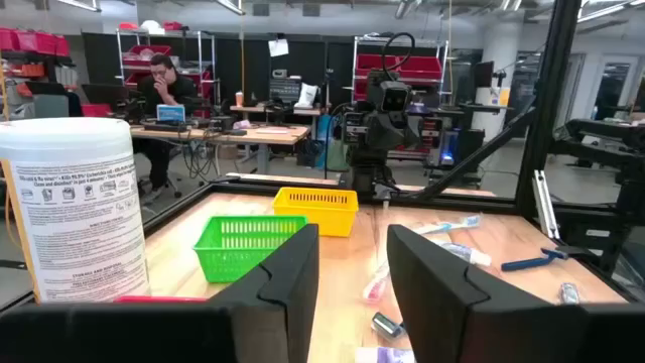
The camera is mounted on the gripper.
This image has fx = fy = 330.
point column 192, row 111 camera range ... 2.66 metres.
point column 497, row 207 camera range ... 0.73 metres.
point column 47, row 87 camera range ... 2.25 metres.
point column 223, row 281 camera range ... 0.43 metres.
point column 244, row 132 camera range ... 2.22 metres.
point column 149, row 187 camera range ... 3.17 metres.
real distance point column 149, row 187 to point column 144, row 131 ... 1.18 metres.
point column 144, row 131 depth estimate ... 2.17 metres.
